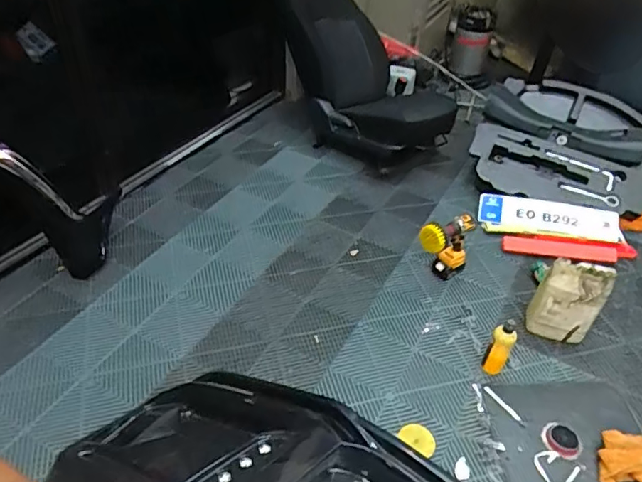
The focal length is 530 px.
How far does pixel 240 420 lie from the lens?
41.99 inches

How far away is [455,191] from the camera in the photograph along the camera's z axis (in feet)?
7.450

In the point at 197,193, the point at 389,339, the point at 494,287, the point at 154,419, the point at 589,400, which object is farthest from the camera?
the point at 197,193

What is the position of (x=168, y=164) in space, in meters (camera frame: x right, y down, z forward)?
(-0.674, -0.338, 2.339)

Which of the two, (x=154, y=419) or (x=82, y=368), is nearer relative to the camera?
(x=154, y=419)

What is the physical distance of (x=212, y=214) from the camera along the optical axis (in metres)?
2.082

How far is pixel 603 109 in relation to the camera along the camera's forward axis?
231.9cm

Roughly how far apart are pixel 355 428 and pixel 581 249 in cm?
136.1

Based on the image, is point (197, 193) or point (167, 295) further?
point (197, 193)

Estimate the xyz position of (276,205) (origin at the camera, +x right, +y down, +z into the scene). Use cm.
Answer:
(-18.4, -14.8, 217.4)

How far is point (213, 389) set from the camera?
115.0cm

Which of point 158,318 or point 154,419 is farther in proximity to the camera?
point 158,318

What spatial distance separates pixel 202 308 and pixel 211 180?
29.12 inches

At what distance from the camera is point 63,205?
1.712 metres

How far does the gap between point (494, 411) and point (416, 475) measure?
0.683 m

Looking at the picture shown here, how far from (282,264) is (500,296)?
2.557 feet

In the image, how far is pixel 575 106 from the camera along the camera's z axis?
2340mm

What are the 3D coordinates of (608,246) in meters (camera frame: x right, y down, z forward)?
(1.045, 0.019, 1.905)

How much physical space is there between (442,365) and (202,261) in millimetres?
912

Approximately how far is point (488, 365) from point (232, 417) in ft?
2.746

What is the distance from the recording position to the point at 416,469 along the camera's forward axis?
0.886 metres

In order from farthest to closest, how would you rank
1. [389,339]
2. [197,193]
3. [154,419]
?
[197,193], [389,339], [154,419]

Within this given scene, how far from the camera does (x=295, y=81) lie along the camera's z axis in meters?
2.829
